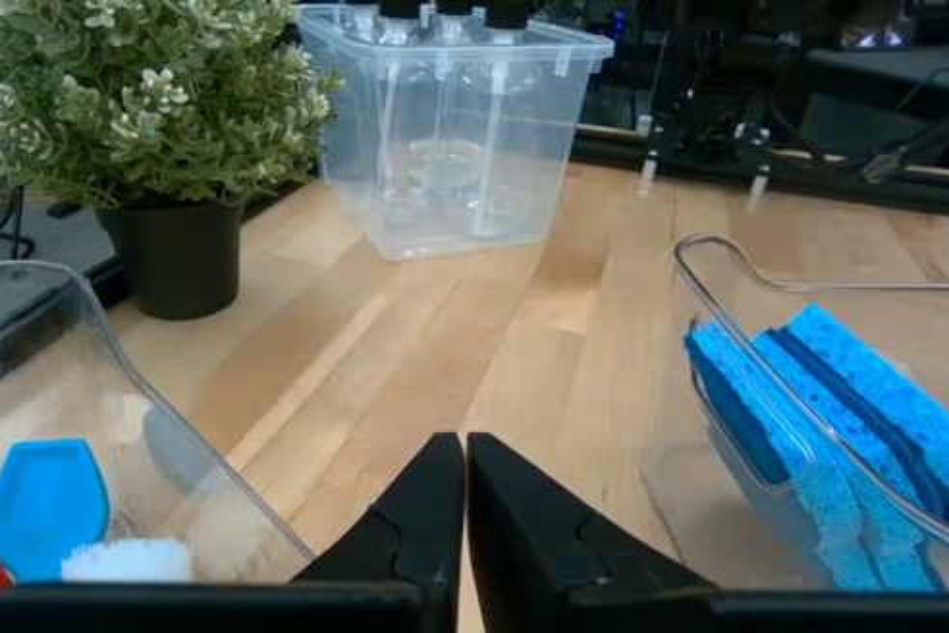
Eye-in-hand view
Which way to the blue brush seen at <47, 514> from the tool tip, left or right? From what I can see, left.
up or down, end-effector frame, gripper line to the blue brush seen at <47, 514>, how far Offset is 7.3 cm down.
Break down the path from the hand to the plant seen at <141, 103> into its three gripper-frame parts. 12.7 cm left, 6.6 cm up and 19.6 cm forward, relative to the hand.
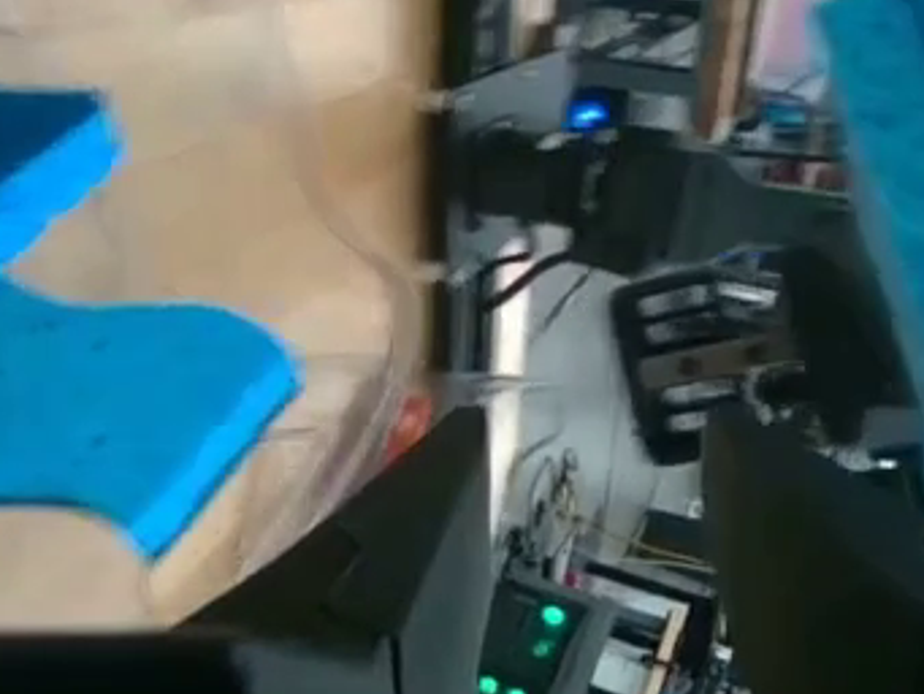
Which way to the bright blue sponge seen at <96, 410> from the tool tip, left or right? From what I can see, left.
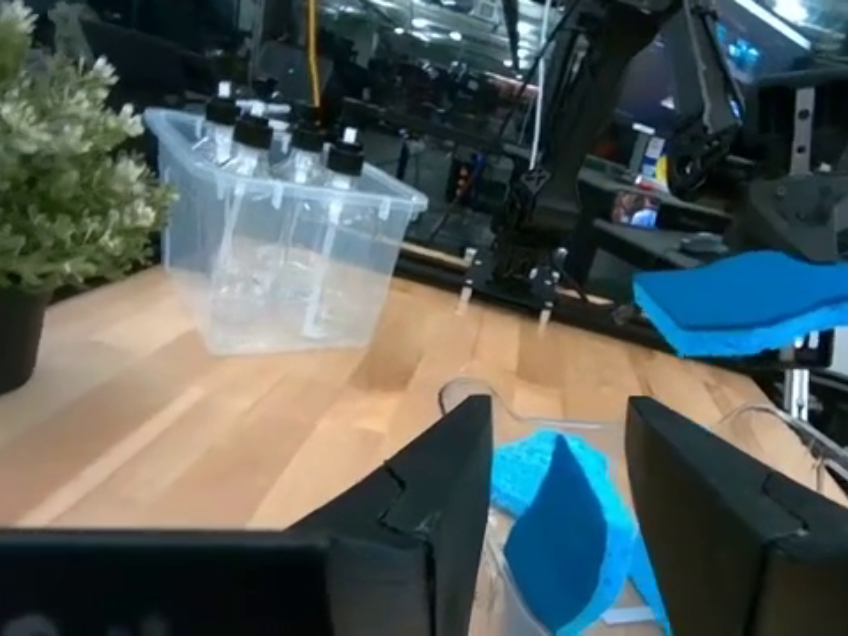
Which way to the plant seen at <50, 204> from the tool tip, left or right? From what I can see, left.
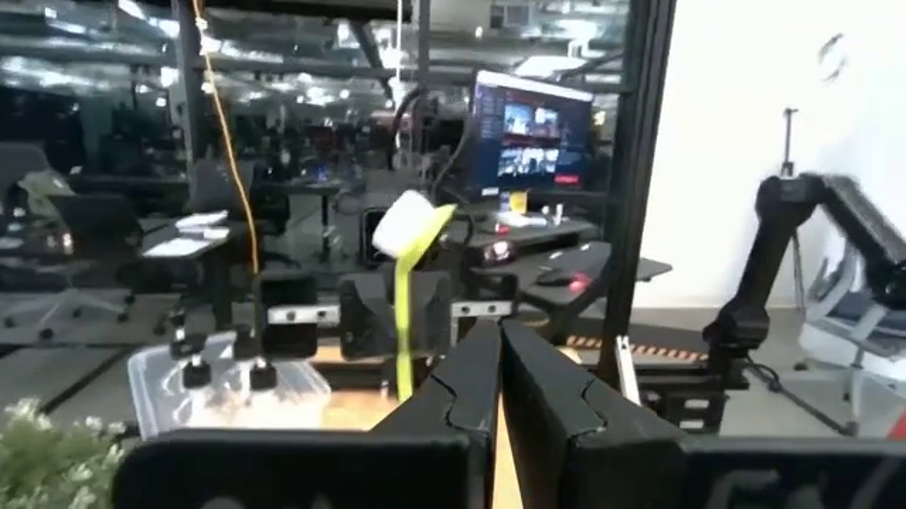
Which way to the green leafy plant seen at <58, 460> from the tool tip, left or right? From what I can see, left.
